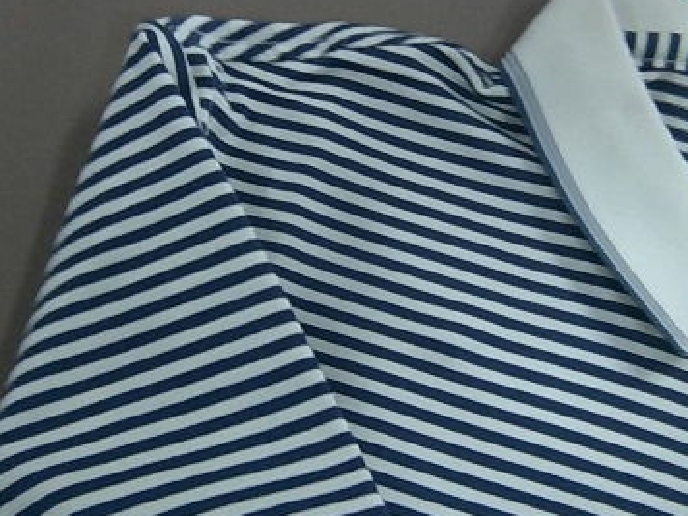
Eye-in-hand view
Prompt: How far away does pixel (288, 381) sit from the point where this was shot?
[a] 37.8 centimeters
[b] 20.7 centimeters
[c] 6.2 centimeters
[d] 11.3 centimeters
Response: [b]

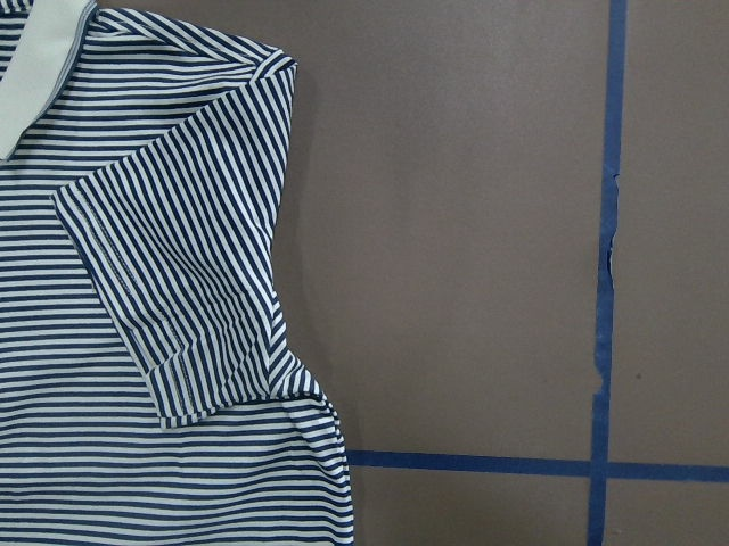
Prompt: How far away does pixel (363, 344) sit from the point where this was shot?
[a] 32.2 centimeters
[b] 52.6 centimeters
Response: [a]

